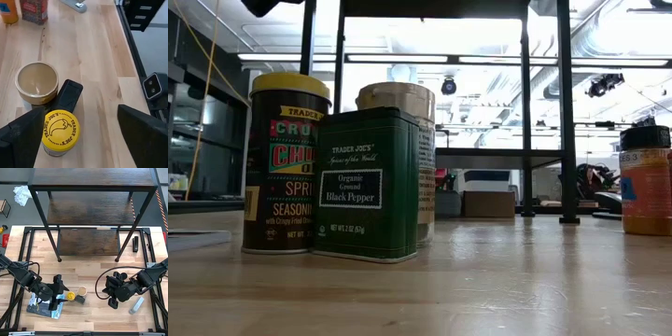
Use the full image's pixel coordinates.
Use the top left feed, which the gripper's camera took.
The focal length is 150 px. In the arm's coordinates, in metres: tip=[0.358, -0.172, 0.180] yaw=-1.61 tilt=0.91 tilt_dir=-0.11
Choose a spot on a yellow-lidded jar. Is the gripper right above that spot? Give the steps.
Yellow-lidded jar: at (60, 131)
Where the gripper would land: (70, 136)
Gap right in the picture ≈ -0.011 m
Gap up in the picture ≈ 0.006 m
Picture right, in the arm's axes = (cos(yaw), sin(yaw)) = (cos(-1.61), sin(-1.61)) = (-0.039, -0.999)
Picture up, in the arm's axes = (-sin(yaw), cos(yaw)) = (0.999, -0.039)
Move = gap right · picture right + gap up · picture up = -0.011 · (-0.039, -0.999) + 0.006 · (0.999, -0.039) = (0.006, 0.011) m
Goal = tip + move = (0.358, -0.172) + (0.006, 0.011) = (0.364, -0.161) m
Length of the move = √(0.006² + 0.011²) = 0.013 m
Lined up (within 0.02 m)? 0.013 < 0.02, so yes
